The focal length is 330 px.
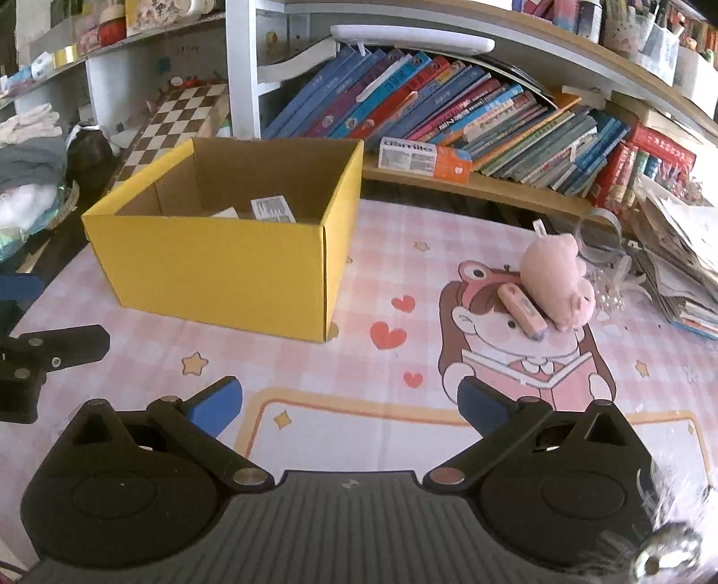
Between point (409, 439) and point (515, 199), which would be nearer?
point (409, 439)

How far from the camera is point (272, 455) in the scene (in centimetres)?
22.1

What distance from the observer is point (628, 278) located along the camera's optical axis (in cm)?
41.2

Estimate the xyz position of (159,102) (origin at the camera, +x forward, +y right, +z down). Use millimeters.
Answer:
(477, -356, -372)

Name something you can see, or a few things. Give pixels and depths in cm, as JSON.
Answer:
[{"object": "white-and-orange carton", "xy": [424, 157], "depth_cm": 47.3}, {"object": "box", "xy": [215, 265], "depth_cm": 25.1}, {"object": "pink plush toy", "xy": [557, 279], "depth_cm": 30.7}, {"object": "leaning books", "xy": [448, 107], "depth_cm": 45.9}]

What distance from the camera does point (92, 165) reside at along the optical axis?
408 millimetres

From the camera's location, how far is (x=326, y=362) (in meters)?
0.285

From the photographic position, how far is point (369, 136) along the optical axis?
1.680 feet

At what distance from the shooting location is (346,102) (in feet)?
1.585

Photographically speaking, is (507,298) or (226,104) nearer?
(507,298)

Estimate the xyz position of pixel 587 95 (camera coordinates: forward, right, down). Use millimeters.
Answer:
(422, 452, -384)

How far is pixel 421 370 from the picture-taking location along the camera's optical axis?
28.3 centimetres

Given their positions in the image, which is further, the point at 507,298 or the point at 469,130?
the point at 469,130

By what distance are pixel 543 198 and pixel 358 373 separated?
0.456 meters

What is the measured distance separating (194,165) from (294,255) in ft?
0.967

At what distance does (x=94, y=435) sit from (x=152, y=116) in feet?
2.023

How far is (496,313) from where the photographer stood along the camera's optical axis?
0.338 m

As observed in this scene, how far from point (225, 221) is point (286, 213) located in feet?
0.465
